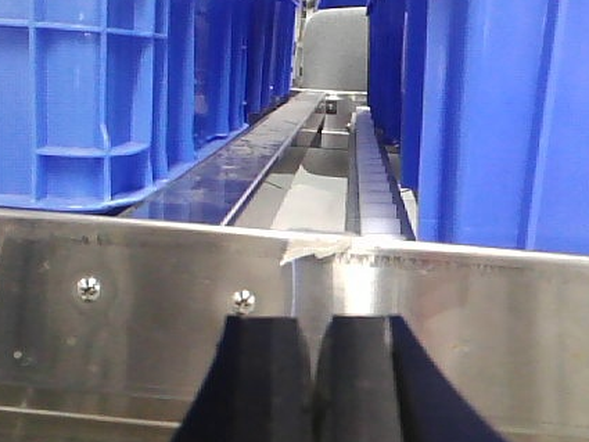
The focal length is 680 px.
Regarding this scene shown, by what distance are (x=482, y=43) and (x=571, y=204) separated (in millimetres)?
69

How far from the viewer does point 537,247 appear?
0.26m

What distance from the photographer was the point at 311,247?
24.6 centimetres

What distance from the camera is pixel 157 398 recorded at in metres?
0.26

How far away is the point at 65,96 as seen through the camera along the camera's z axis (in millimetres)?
297

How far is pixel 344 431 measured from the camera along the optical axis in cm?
8.6

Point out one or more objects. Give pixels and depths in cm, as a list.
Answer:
- steel shelf rail (495,313): 24.3 cm

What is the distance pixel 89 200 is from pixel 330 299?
13.0cm

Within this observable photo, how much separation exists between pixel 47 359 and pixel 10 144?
0.336 ft

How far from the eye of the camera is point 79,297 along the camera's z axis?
251mm

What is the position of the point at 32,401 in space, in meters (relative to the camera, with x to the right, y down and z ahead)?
(-0.097, 0.066, 0.261)

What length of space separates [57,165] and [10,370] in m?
0.09

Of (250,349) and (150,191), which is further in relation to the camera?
(150,191)

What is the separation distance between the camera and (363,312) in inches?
9.93

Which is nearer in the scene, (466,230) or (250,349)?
(250,349)

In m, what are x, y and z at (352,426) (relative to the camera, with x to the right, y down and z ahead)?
(0.007, 0.026, 0.087)

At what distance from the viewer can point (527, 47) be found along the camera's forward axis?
243 mm

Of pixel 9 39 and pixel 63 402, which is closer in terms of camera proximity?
pixel 63 402
